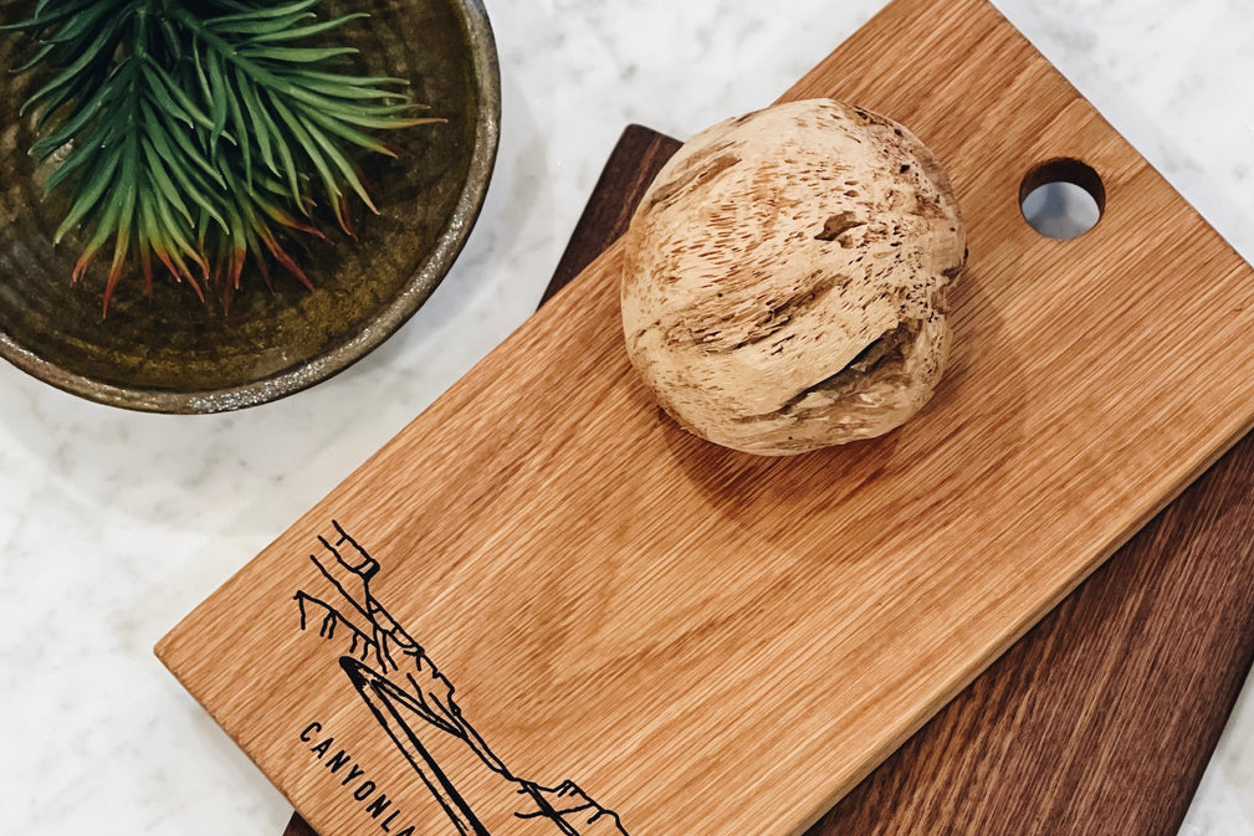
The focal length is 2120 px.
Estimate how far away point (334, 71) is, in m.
0.613
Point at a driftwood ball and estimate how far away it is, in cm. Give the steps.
Position in the image: (794, 278)
Opposite edges: (696, 434), (890, 121)
Apparent span = sqrt((890 - 696)**2 + (434 - 121)**2) = 368 px
Actual span ~ 9.7 cm
Depth = focal length * actual span / apparent span = 2120 * 9.7 / 368 = 55.9 cm
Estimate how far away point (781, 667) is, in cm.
60.2
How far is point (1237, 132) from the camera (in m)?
0.664
